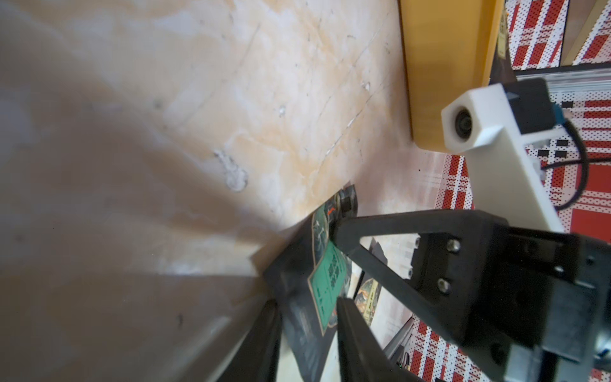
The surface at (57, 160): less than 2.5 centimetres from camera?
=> No
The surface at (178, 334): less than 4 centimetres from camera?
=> No
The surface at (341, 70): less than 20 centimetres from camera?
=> Yes
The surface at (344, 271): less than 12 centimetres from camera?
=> No
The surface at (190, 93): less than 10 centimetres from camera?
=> Yes
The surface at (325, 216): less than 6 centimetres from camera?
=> No
